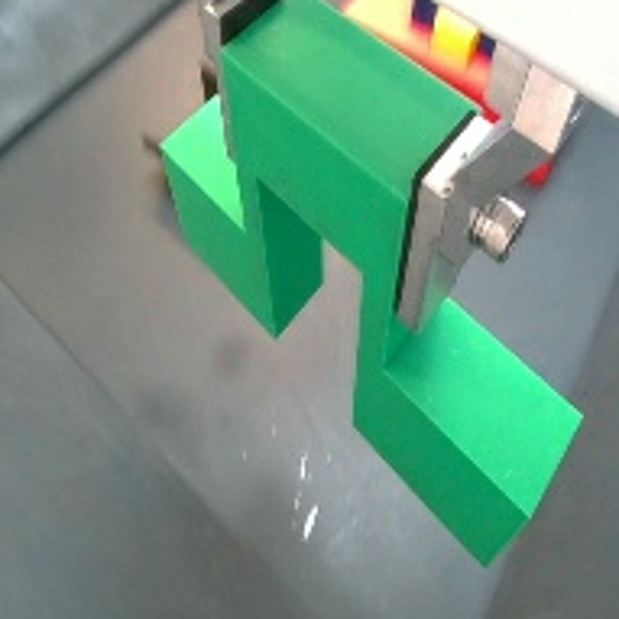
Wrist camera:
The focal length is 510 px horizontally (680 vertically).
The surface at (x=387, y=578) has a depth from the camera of 33 cm.
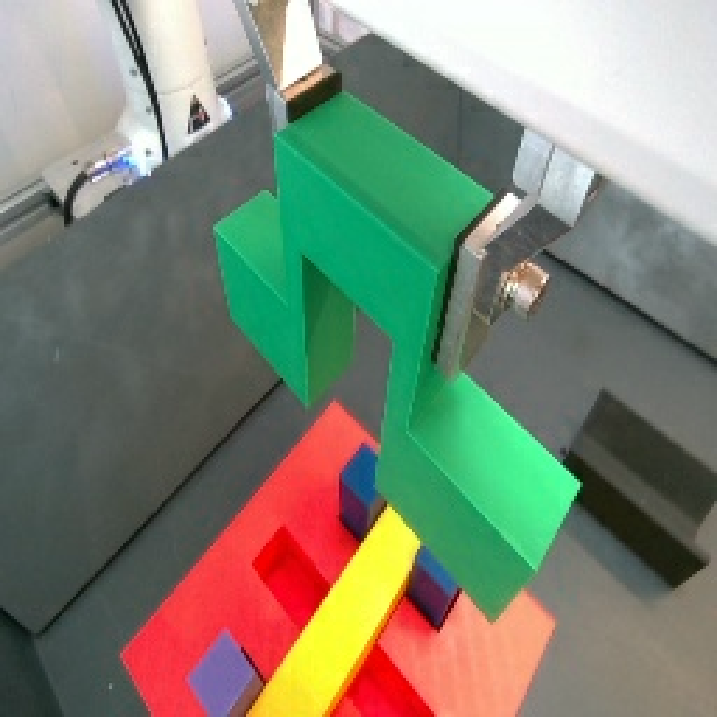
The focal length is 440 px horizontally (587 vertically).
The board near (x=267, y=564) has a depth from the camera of 37 cm.
